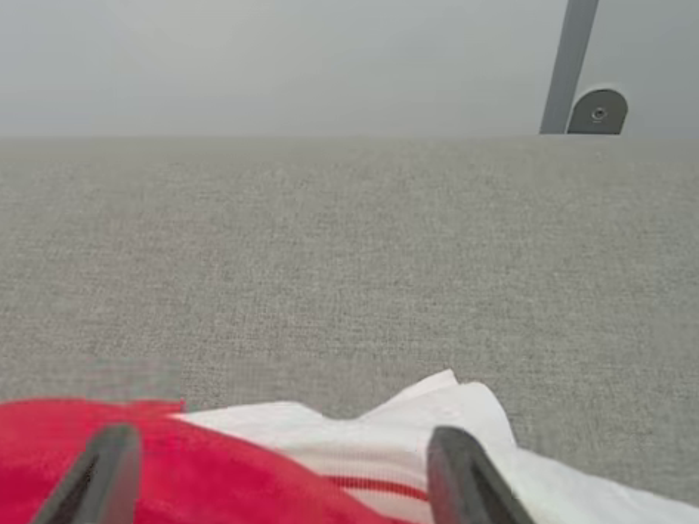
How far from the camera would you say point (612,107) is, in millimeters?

639 mm

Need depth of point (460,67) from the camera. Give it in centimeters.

59.9 cm

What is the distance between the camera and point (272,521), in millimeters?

170 mm

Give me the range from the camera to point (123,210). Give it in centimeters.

33.5 cm

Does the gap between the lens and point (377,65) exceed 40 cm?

yes

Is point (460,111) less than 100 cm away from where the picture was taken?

yes

